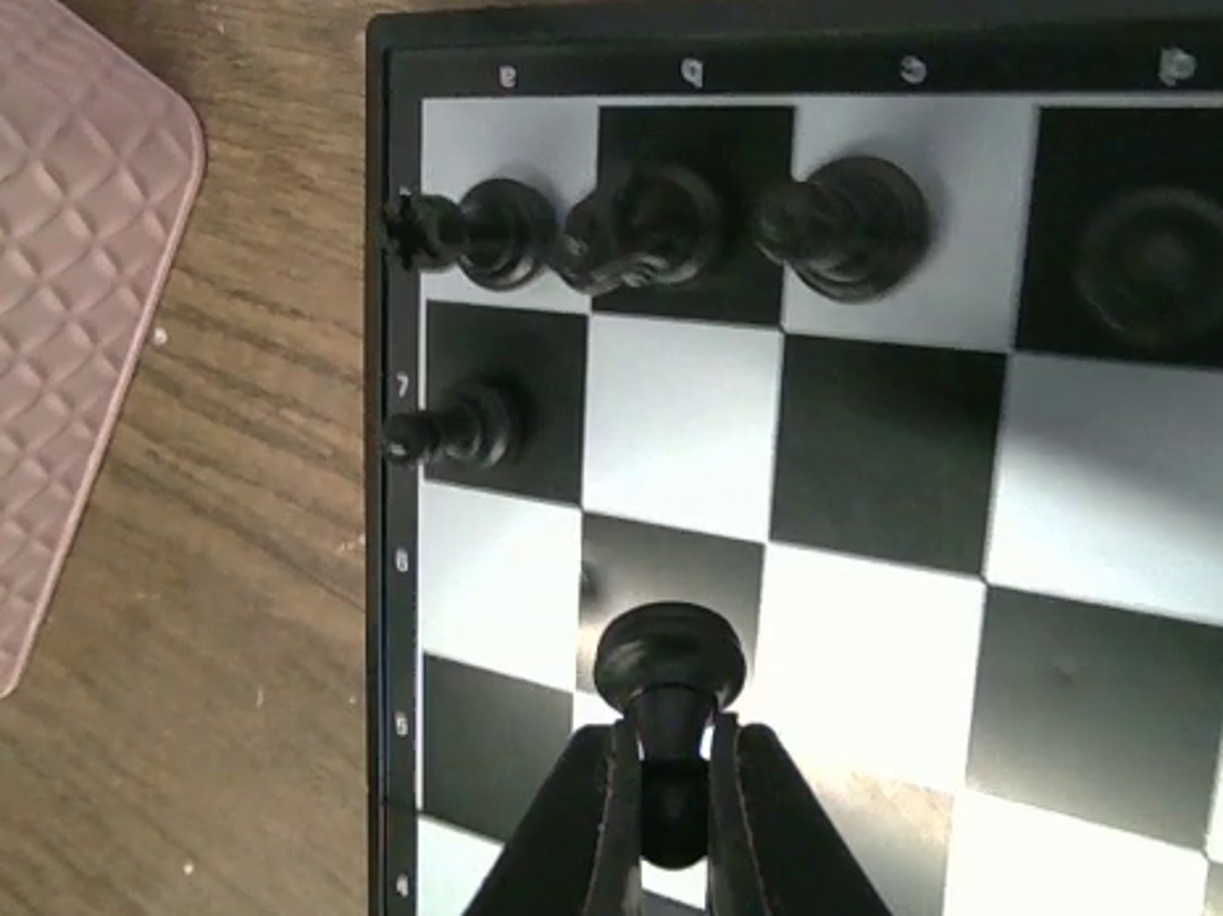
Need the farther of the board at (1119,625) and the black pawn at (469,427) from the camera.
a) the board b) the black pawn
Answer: b
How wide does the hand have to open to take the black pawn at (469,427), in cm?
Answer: 1.1 centimeters
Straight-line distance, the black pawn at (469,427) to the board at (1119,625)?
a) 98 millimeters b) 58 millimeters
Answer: a
